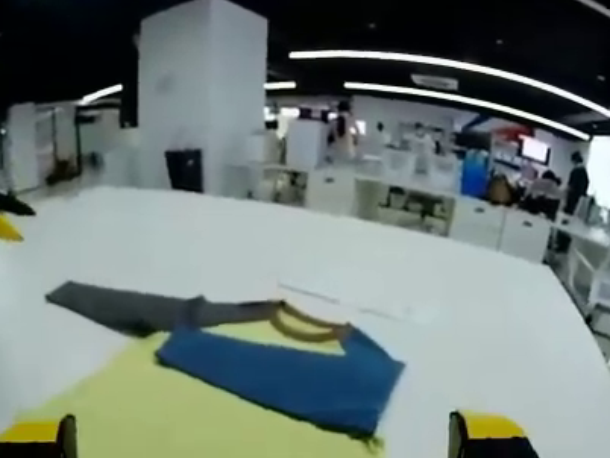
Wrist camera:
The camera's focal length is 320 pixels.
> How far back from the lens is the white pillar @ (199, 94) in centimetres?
roughly 279cm
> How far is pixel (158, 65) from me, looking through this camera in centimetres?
roughly 288cm
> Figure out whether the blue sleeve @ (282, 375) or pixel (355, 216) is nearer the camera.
the blue sleeve @ (282, 375)
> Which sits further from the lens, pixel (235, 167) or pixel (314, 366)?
pixel (235, 167)
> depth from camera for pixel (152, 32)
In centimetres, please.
roughly 280cm
